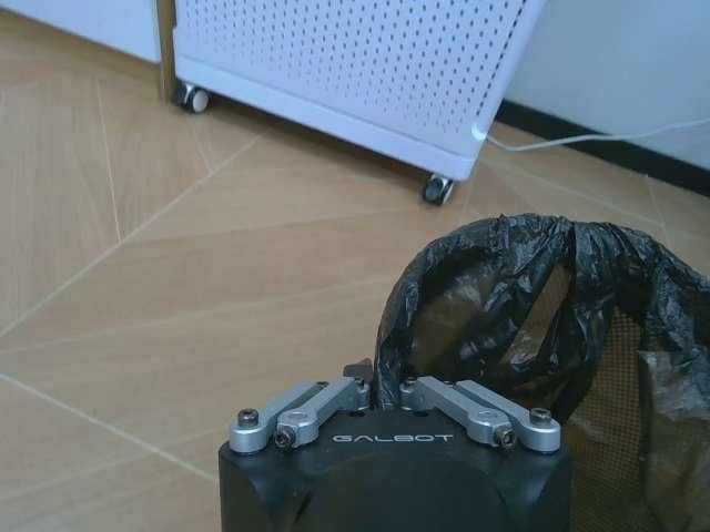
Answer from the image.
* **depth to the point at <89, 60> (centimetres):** 87.7
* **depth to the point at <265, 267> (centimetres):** 57.9
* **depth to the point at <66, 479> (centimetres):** 35.9
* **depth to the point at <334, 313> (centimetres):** 54.6
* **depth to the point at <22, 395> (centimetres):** 39.9
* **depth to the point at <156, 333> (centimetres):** 47.5
